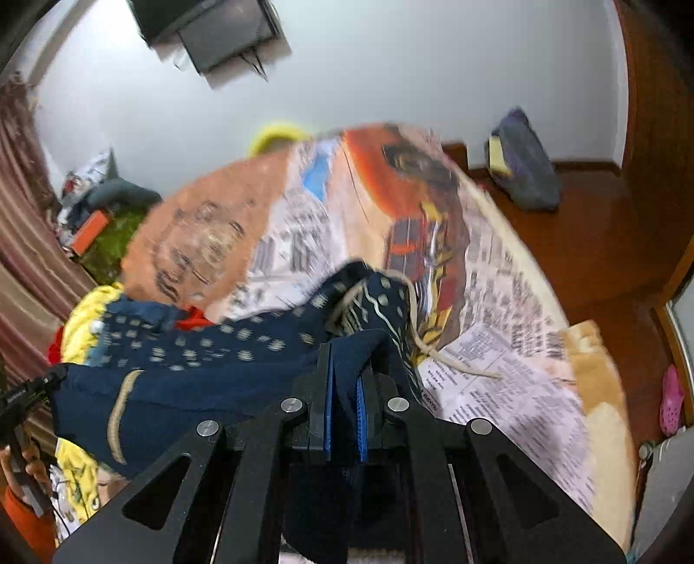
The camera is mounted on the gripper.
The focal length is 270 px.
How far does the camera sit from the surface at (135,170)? In camera coordinates, the surface at (135,170) has a depth of 46.2 inches.
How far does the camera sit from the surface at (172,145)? In camera coordinates, the surface at (172,145) has a depth of 43.2 inches.
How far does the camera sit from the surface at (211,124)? In camera coordinates, the surface at (211,124) has a depth of 41.0 inches.
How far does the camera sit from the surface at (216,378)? In camera coordinates, the surface at (216,378) has a depth of 6.7 inches.
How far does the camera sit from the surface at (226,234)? In camera coordinates, the surface at (226,234) has a depth of 19.1 inches.
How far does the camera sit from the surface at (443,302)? In camera coordinates, the surface at (443,302) has a depth of 10.8 inches.
